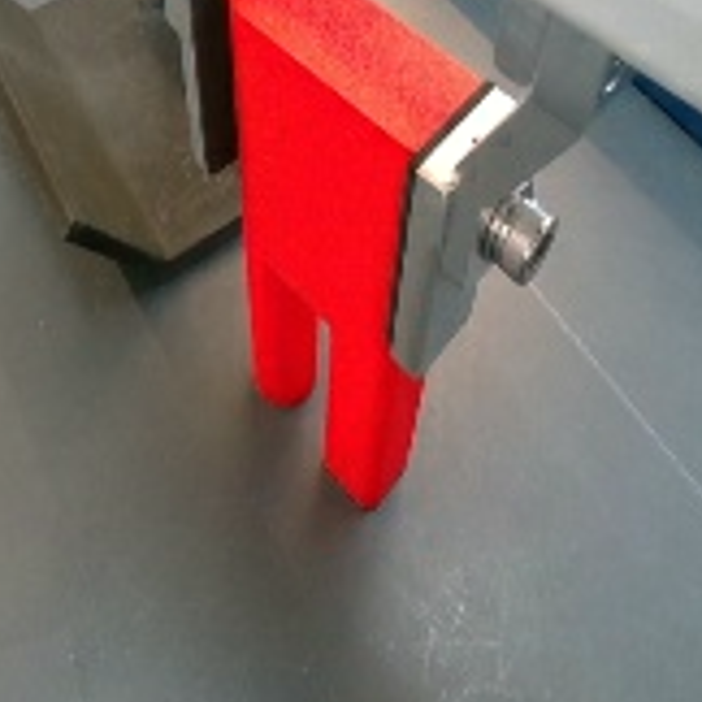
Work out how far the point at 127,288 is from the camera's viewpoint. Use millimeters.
Approx. 220 mm.
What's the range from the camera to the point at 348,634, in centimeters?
Approx. 17.9 cm.
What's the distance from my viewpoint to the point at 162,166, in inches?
Approx. 9.2 in.
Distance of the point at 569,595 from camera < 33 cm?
Yes.
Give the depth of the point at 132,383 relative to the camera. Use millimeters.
Approx. 205 mm.
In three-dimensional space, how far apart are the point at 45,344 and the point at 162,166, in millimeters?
Approx. 62 mm.
